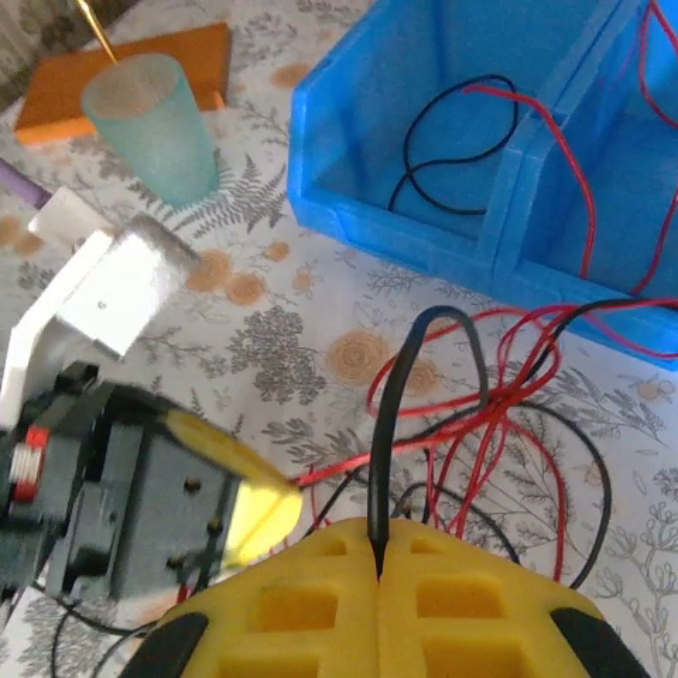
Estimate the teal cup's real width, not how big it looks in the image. 0.068 m
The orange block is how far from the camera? 0.539 m
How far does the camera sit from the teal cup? 0.382 m
